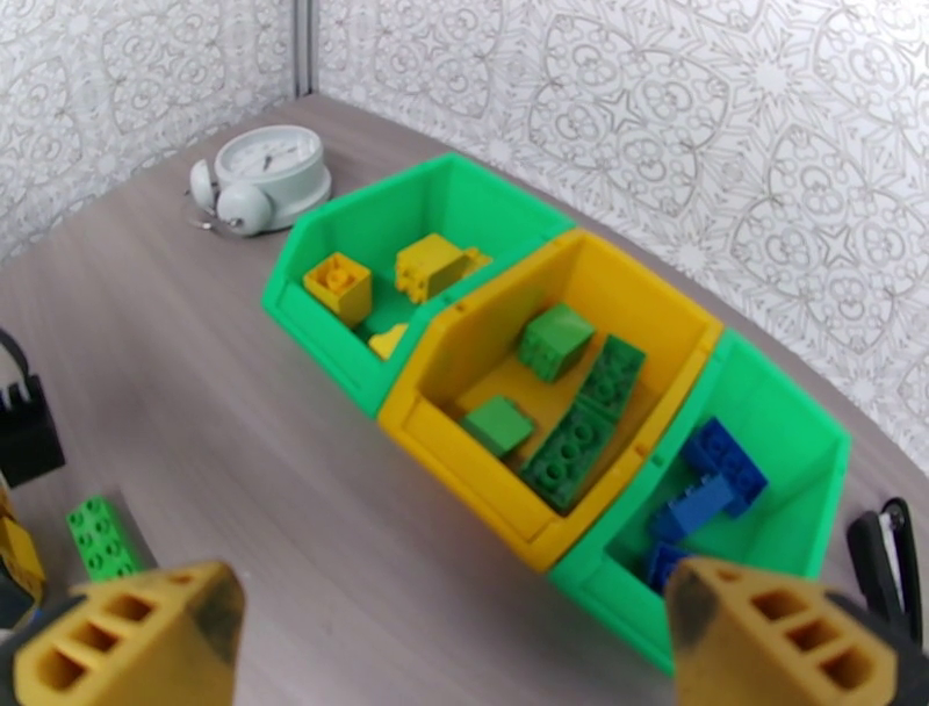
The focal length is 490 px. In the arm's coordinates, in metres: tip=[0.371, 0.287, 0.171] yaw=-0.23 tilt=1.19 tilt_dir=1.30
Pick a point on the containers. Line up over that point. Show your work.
Containers: at (465, 453)
Spot straight below the gripper: (436, 659)
Gap right in the image ~ 0.010 m
Gap up in the image ~ 0.098 m
Image right, in the arm's axes = (cos(yaw), sin(yaw)) = (cos(-0.23), sin(-0.23)) = (0.974, -0.228)
Image up, in the arm's axes = (-sin(yaw), cos(yaw)) = (0.228, 0.974)
Move = gap right * image right + gap up * image up = 0.010 * (0.974, -0.228) + 0.098 * (0.228, 0.974) = (0.032, 0.093) m
New position = tip + move = (0.371, 0.287) + (0.032, 0.093) = (0.403, 0.380) m
Distance to move = sqrt(0.032**2 + 0.093**2) = 0.098 m
Already lined up (within 0.02 m)? 0.098 >= 0.02, so no
